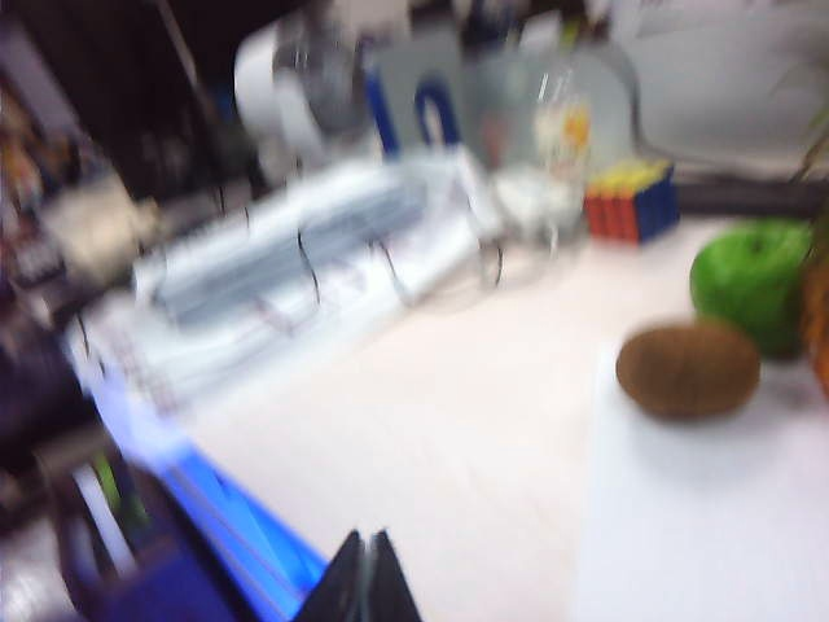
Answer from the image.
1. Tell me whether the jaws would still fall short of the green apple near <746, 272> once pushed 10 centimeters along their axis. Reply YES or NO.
YES
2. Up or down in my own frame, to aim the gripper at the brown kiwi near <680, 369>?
down
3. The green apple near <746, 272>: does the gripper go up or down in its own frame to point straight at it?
down
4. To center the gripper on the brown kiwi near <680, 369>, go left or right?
right
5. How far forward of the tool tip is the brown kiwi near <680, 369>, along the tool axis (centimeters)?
18.4 centimeters
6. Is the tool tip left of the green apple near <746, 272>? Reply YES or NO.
YES
